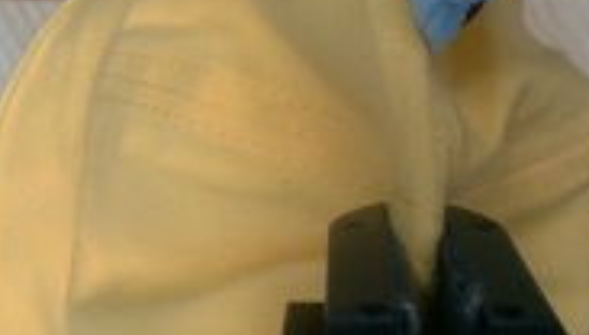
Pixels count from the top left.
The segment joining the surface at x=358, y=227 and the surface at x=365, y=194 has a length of 1.8 centimeters.
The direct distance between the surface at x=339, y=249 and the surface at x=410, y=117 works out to 2.4 centimeters.
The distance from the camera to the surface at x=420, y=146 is 10.4 centimeters.
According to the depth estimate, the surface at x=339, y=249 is 9.3 centimeters from the camera.
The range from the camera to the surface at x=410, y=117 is 10.4 centimeters.
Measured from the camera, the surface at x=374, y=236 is 9.8 centimeters away.
